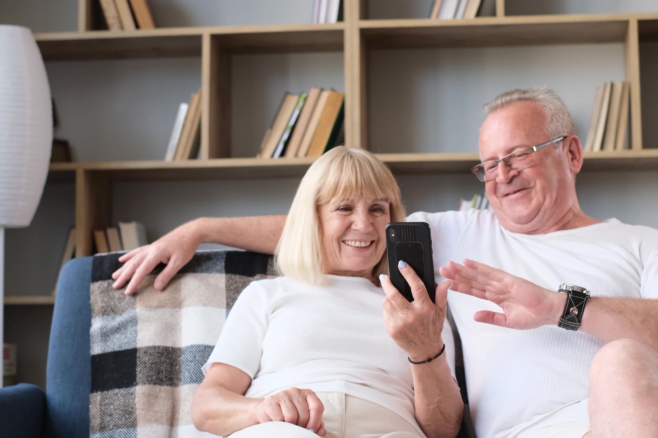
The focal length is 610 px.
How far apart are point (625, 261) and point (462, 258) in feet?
1.20

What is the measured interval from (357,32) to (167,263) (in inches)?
46.4

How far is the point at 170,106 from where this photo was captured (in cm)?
262

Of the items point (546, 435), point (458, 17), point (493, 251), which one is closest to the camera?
point (546, 435)

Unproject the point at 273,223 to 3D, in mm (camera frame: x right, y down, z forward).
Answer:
(-148, 11, 1635)

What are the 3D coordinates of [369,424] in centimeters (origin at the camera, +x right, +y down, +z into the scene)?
(8, 40, 118)

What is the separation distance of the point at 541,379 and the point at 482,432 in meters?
0.18

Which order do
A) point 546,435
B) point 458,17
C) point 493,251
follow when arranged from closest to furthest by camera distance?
point 546,435
point 493,251
point 458,17

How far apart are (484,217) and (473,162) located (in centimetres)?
69

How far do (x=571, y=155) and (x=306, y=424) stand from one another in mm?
1025

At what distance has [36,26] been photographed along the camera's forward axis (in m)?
2.65

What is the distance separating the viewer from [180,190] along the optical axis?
102 inches

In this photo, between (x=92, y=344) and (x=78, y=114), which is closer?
(x=92, y=344)

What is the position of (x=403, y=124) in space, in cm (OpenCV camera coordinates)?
(31, -39, 254)

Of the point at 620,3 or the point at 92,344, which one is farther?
the point at 620,3

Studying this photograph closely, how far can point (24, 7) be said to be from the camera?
267cm

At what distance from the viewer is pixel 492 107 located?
1.64 meters

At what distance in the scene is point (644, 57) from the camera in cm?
246

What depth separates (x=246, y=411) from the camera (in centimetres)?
115

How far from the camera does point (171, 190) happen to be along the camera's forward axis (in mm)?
2604

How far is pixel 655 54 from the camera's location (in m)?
2.46

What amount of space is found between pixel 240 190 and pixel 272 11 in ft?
2.54

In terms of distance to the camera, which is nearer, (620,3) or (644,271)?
(644,271)
